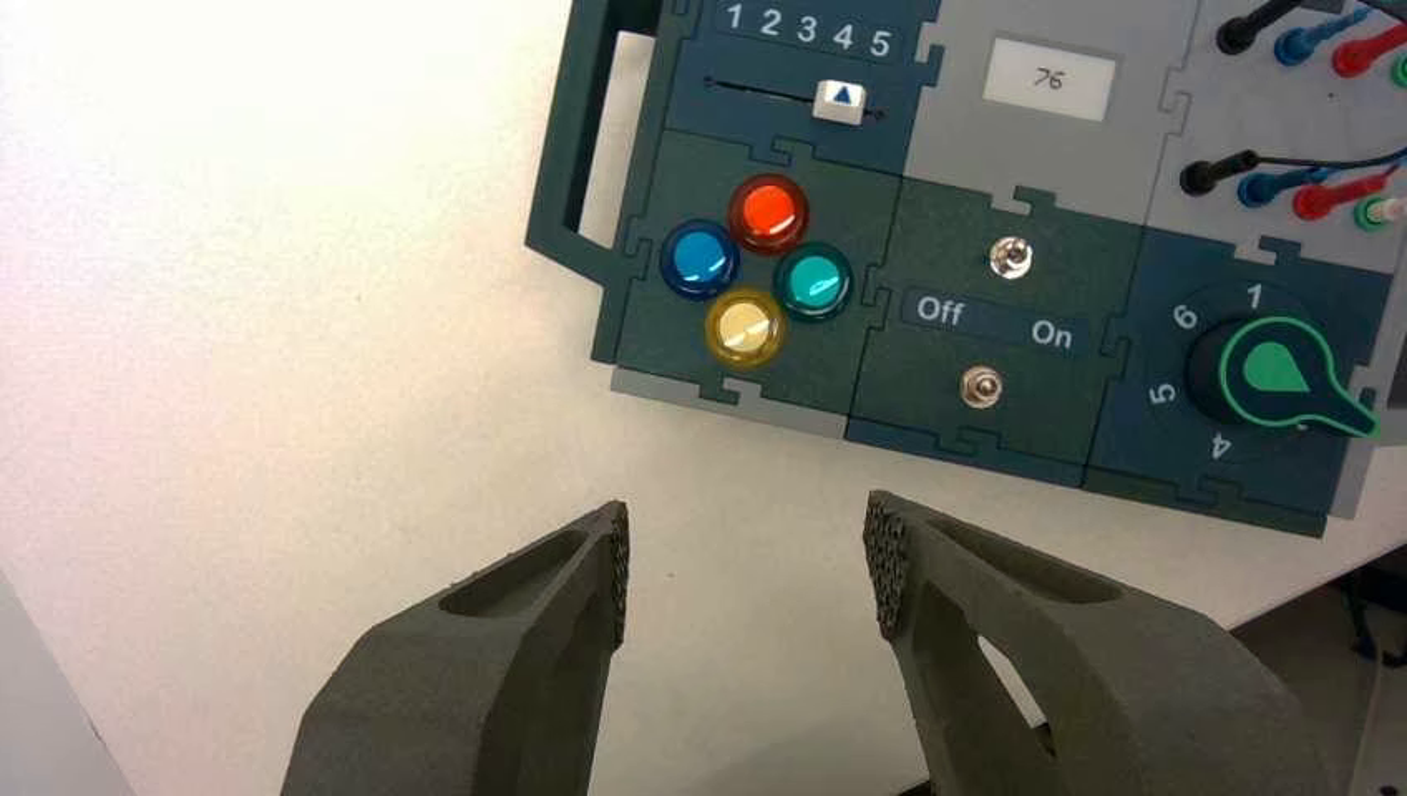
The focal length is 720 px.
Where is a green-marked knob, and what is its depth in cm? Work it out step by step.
Location: (1271, 372)
Edge pixels: (1280, 427), (1292, 316)
Apparent size = √((1292 − 1280)² + (427 − 316)²) = 112 px
True size ≈ 4.3 cm
Depth = focal length × true size / apparent size = 720 × 4.3 / 112 = 27.6 cm
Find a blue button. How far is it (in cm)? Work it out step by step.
Location: (697, 262)
Edge pixels: (677, 230), (718, 288)
Apparent size = √((718 − 677)² + (288 − 230)²) = 71 px
True size ≈ 2.8 cm
Depth = focal length × true size / apparent size = 720 × 2.8 / 71 = 28.4 cm
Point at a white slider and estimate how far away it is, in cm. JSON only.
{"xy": [842, 101], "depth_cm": 27.1}
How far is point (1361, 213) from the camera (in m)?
0.289
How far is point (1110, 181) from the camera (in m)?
0.283
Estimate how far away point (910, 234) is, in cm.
28.6
